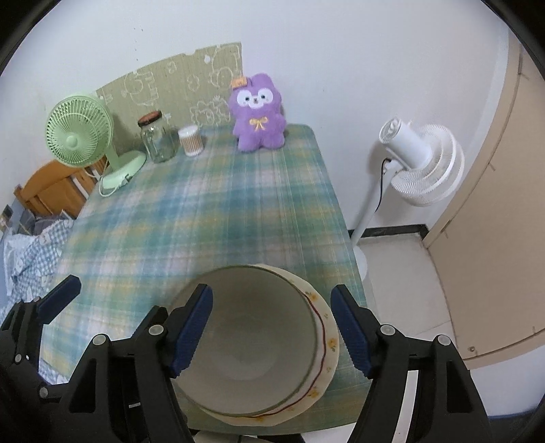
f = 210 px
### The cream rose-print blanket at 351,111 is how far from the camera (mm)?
not visible

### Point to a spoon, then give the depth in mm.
not in view

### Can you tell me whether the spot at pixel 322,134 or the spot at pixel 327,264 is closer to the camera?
the spot at pixel 327,264

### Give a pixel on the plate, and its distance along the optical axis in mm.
327,344, 202 millimetres

